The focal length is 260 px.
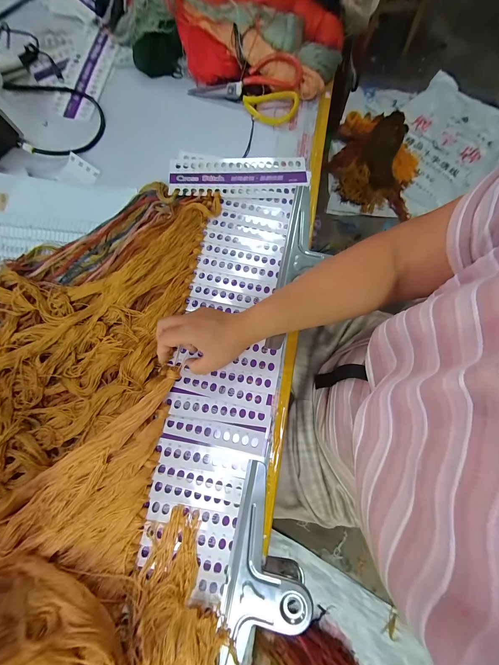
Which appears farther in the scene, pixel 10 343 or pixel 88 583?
pixel 10 343

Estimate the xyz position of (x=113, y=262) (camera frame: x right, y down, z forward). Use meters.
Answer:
(-0.214, -0.110, 0.416)

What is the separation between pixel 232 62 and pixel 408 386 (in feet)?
2.080

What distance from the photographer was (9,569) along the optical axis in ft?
0.904

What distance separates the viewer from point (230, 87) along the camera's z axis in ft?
1.621

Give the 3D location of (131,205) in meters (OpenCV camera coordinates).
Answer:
(-0.198, -0.214, 0.447)

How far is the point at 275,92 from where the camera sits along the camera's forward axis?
19.13 inches

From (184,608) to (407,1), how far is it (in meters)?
2.087

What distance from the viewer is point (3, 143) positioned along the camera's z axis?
459 millimetres

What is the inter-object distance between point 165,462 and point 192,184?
0.447 metres

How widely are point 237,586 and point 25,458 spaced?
30.8cm

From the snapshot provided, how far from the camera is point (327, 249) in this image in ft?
3.611

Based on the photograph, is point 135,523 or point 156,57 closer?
point 135,523

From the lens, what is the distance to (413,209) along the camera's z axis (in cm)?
111.7

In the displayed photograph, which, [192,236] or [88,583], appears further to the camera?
[192,236]

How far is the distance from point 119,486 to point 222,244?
37.7cm

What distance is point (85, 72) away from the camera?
531mm

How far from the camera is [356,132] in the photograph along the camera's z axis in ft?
4.065

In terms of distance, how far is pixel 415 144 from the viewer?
120.4cm

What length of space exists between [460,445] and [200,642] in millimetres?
367

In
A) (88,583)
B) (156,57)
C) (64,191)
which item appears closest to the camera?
(88,583)

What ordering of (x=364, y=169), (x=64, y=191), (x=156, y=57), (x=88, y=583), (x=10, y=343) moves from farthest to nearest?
(x=364, y=169)
(x=156, y=57)
(x=64, y=191)
(x=10, y=343)
(x=88, y=583)

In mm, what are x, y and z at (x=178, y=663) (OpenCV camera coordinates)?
(-82, 386, 296)
